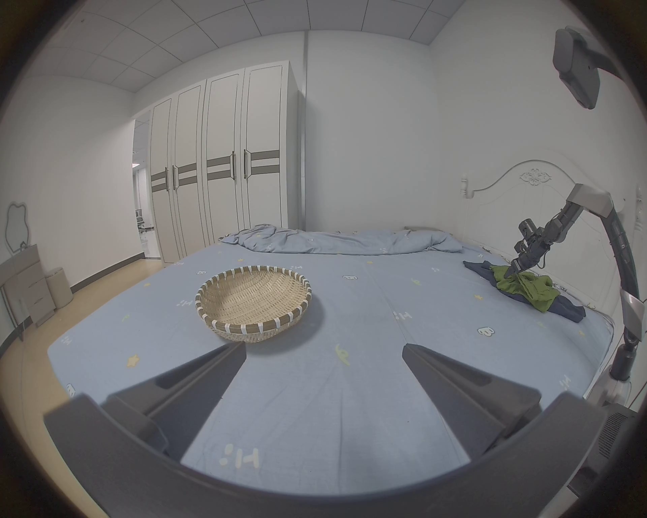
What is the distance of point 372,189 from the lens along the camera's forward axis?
1781mm

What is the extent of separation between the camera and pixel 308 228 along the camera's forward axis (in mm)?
1910

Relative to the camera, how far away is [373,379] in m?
0.251

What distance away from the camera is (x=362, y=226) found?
189.8 cm

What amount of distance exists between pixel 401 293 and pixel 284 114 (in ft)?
4.882

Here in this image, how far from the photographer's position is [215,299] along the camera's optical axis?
40.6 cm

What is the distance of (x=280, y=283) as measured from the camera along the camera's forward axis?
0.508m

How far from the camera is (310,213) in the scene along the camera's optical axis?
188.5 cm

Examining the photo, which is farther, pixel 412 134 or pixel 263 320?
pixel 412 134

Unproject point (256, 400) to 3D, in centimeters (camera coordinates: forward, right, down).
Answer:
(20.9, -10.3, 21.4)

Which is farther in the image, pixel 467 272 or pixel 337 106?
pixel 337 106

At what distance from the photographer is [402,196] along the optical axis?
179.2 cm

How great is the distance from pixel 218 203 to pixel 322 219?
3.476 ft

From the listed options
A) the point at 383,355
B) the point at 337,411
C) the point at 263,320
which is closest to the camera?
the point at 337,411

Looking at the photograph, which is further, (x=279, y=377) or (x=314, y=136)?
(x=314, y=136)

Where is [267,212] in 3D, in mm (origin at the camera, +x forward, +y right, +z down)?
(1388, -469, -384)

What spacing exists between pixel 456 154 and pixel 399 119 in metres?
0.731

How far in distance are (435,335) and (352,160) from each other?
5.969 feet

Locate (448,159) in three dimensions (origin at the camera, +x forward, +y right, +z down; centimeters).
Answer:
(144.6, 131.3, -105.0)

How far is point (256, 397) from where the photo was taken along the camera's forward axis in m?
0.215

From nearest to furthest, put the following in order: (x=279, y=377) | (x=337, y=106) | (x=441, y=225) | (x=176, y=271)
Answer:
(x=279, y=377)
(x=176, y=271)
(x=337, y=106)
(x=441, y=225)

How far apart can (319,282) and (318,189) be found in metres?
1.469

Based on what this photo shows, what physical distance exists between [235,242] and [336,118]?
5.322 feet
